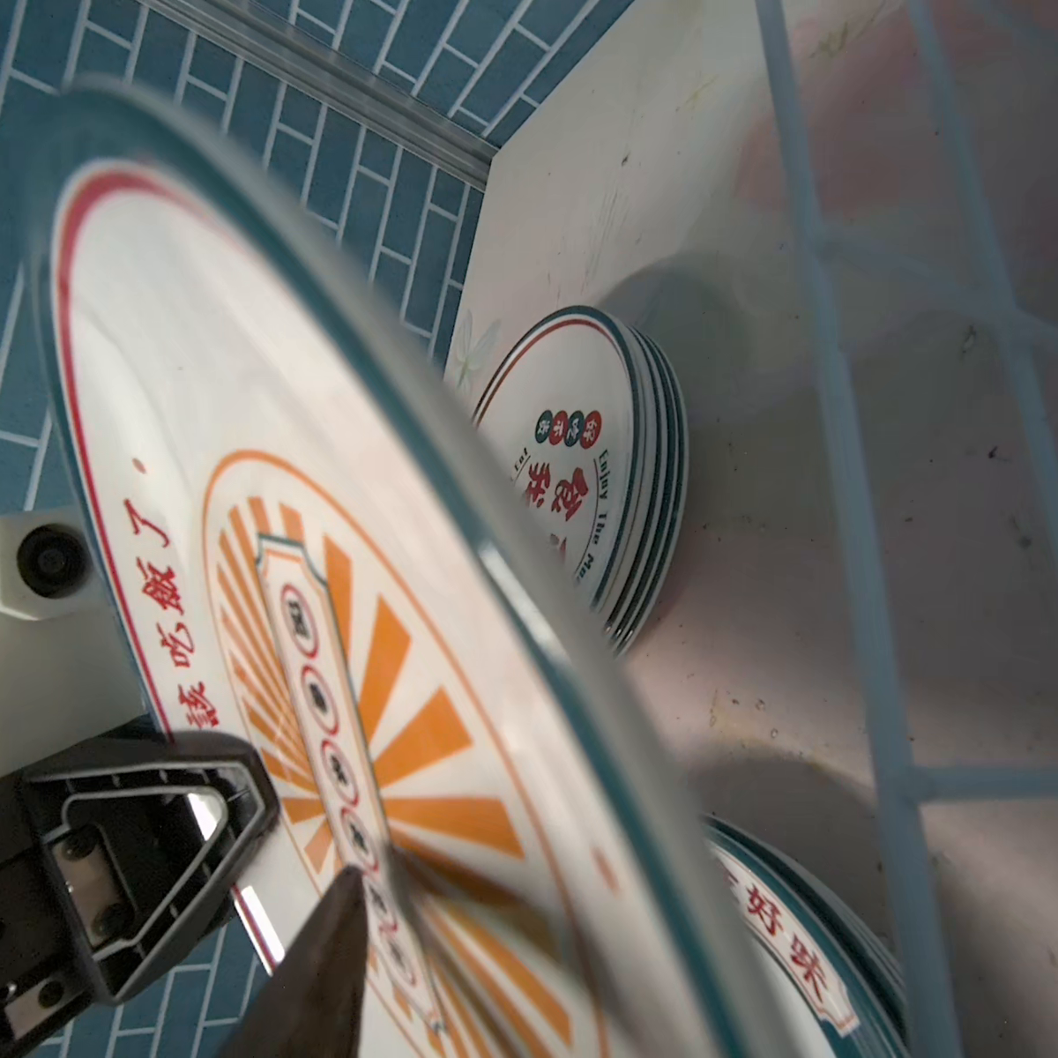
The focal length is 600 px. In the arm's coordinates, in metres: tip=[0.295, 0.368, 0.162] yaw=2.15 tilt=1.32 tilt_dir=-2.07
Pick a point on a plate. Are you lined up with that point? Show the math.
Plate: pixel (349, 619)
Where the gripper would land if lowered straight down: (980, 911)
Error right in the picture ≈ 0.026 m (measured in the arm's xy plane; from this camera angle, the point appears left of the landing spot)
Error up in the picture ≈ 0.026 m
Picture right, in the arm's axes = (cos(yaw), sin(yaw)) = (cos(2.15), sin(2.15)) = (-0.547, 0.837)
Picture up, in the arm's axes = (-sin(yaw), cos(yaw)) = (-0.837, -0.547)
Move = error right × picture right + error up × picture up = 0.026 × (-0.547, 0.837) + 0.026 × (-0.837, -0.547) = (-0.036, 0.008) m
Goal = tip + move = (0.295, 0.368) + (-0.036, 0.008) = (0.259, 0.376) m
Length of the move = √((-0.036)² + 0.008²) = 0.037 m
Lined up (within 0.02 m)? 0.037 ≥ 0.02, so no
